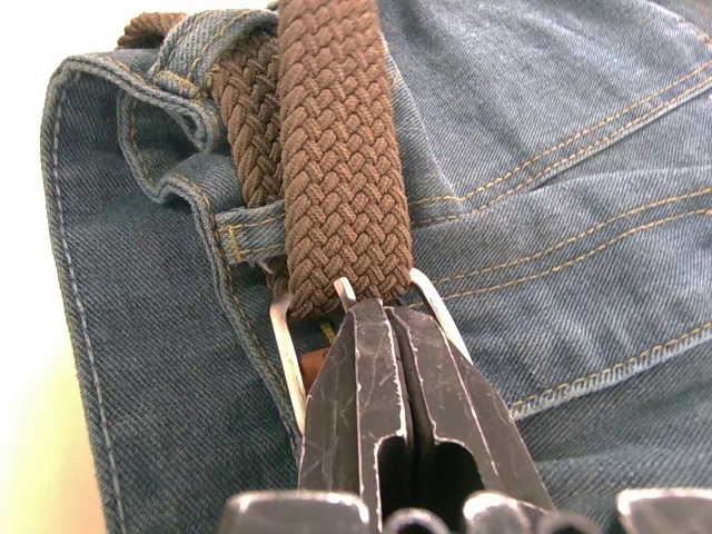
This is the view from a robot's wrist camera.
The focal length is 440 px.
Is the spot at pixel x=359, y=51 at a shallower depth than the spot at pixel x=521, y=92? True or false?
True.
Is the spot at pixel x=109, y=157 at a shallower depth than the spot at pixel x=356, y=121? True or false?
False.
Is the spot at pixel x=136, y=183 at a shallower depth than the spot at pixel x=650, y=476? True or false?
False.
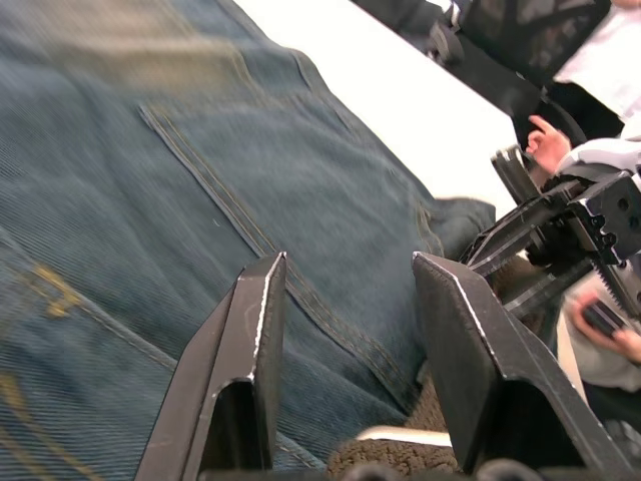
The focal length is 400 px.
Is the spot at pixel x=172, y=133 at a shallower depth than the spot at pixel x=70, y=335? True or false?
False.
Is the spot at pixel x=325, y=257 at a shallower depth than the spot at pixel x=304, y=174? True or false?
True.
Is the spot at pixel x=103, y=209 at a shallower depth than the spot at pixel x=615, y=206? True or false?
True.
